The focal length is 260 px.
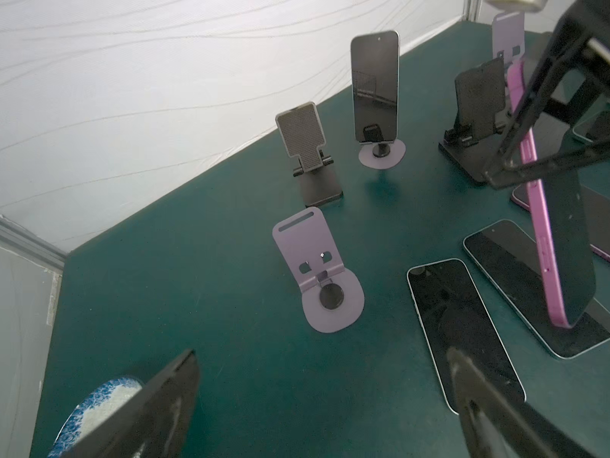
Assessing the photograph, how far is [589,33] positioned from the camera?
9.3cm

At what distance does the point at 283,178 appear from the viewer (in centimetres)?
52.0

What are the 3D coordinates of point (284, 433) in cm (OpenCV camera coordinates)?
(-2.0, 20.3, 28.3)

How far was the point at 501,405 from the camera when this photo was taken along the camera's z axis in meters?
0.067

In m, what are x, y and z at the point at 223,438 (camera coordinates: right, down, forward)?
(-0.089, 0.217, 0.301)

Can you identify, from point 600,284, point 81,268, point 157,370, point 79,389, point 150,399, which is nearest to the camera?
point 150,399

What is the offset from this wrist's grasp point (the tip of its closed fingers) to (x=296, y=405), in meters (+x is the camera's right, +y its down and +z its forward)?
(-0.014, 0.135, 0.197)

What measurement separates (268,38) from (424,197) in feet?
1.437

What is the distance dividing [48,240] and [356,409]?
699 millimetres

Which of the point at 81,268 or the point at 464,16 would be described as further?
the point at 464,16

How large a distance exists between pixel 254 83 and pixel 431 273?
1.681 feet

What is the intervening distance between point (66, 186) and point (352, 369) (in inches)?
24.71

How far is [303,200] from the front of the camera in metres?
0.467

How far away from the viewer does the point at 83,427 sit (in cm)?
31.9

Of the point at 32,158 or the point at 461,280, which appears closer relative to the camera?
the point at 461,280

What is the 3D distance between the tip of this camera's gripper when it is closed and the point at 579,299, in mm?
172

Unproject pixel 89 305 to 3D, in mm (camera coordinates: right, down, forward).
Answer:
(-386, 127, 494)

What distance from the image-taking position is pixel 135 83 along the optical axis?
0.484 metres

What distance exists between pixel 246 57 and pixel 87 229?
19.76 inches

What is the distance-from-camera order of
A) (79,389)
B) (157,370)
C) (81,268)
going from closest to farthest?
(157,370), (79,389), (81,268)

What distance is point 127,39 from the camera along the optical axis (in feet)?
1.456

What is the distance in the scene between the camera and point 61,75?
0.440 m

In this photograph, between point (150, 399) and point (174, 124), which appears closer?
point (150, 399)

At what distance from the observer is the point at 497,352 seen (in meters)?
0.252

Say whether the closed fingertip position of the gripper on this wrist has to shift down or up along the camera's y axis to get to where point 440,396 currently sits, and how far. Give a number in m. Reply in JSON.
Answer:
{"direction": "down", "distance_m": 0.109}

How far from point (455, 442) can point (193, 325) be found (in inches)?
13.69

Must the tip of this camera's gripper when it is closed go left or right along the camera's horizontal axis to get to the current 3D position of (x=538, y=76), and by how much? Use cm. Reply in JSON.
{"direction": "right", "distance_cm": 10.9}
